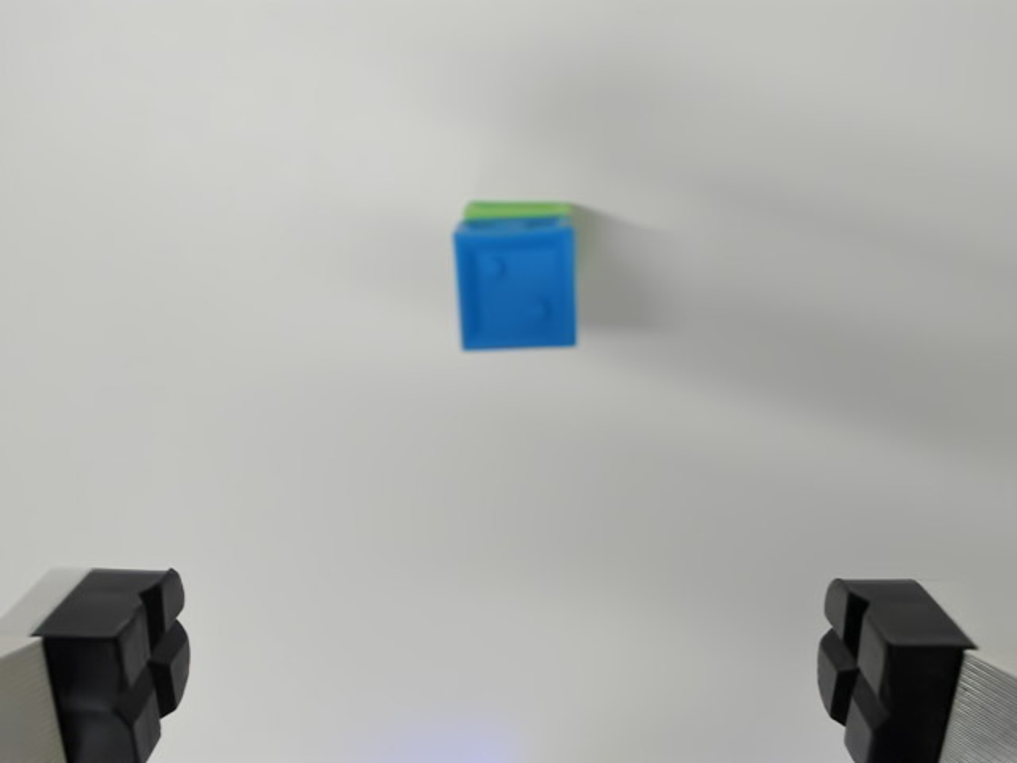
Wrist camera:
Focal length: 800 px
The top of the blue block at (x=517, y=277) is 4 inches above the work surface.
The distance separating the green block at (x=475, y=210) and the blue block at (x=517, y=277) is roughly 3 inches.
